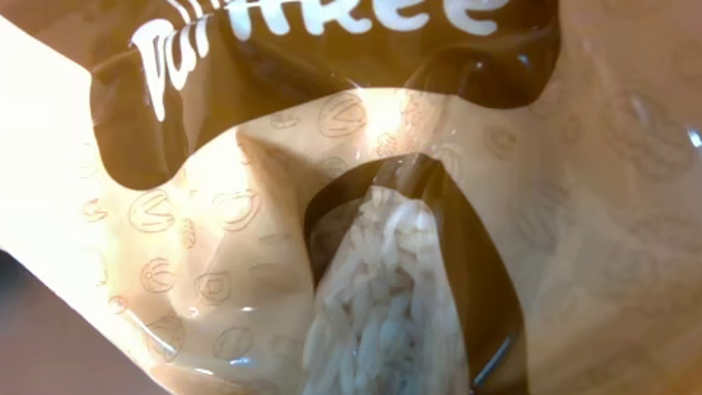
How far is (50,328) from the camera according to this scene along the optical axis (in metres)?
0.271

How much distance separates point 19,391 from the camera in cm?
27.1

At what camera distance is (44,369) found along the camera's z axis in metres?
0.270

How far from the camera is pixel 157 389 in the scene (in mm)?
258

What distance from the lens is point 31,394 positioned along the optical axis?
27.0cm

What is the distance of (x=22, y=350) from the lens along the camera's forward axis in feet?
0.896
